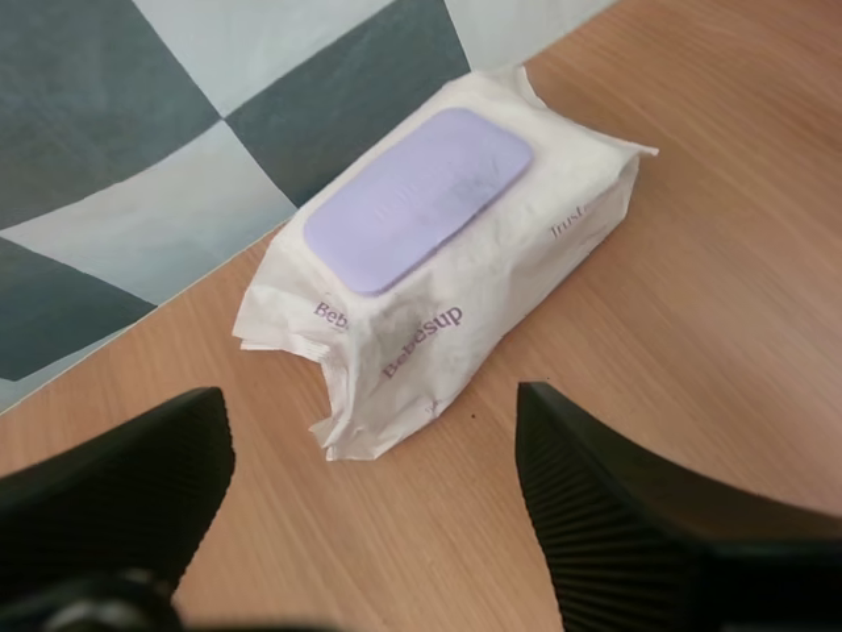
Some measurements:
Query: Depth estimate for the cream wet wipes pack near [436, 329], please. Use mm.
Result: Its depth is about 244 mm.
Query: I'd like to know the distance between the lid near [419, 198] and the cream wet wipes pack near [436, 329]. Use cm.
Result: Estimated: 6.2 cm.
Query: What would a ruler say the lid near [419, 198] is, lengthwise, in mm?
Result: Somewhere around 110 mm.
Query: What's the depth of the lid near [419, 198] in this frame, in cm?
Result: I'd say 24.0 cm.
